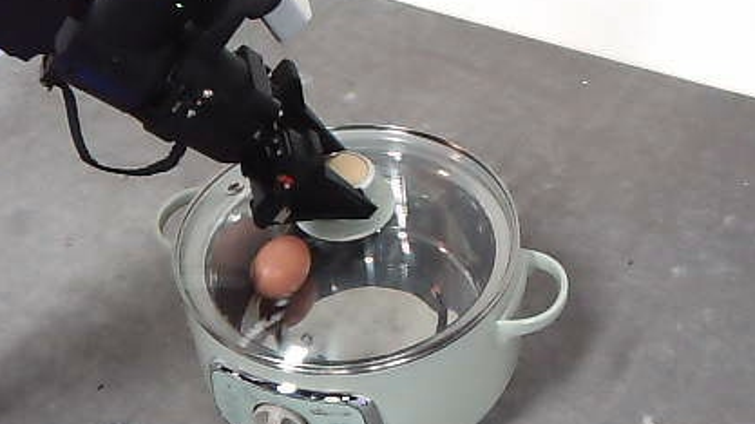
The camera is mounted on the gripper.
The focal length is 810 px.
- the brown egg at pixel <281, 265> - width: 0.04m
- the brown egg at pixel <281, 265> / the lid at pixel <390, 296> distance: 0.09m
- farther from viewpoint the lid vs the pot: The lid
